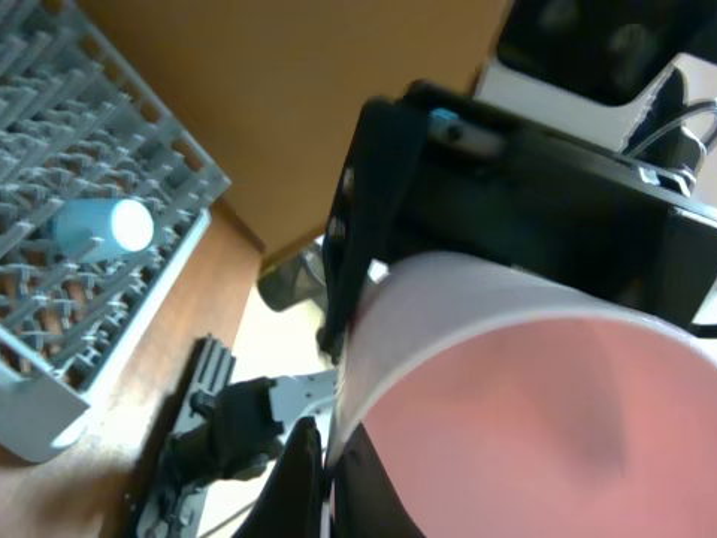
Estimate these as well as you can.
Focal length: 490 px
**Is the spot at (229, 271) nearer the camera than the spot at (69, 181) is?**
No.

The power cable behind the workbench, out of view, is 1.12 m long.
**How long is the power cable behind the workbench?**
1.12 m

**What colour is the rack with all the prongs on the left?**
Grey

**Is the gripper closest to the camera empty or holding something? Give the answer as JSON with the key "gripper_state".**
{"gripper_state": "holding something"}

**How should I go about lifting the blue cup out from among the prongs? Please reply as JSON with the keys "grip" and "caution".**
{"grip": "hold it gently by its sides", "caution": "lift it clear of the prongs before moving it sideways"}

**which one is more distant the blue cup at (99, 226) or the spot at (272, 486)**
The blue cup at (99, 226).

